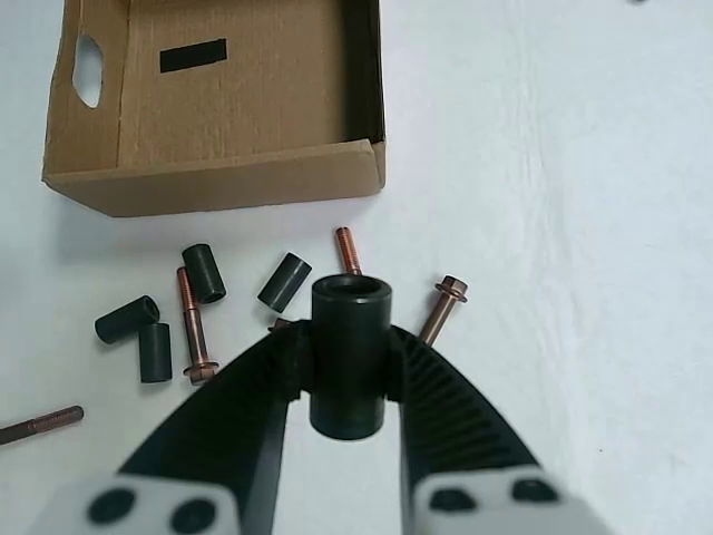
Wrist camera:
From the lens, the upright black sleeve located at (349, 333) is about 13 cm away.
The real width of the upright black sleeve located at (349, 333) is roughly 2 cm.
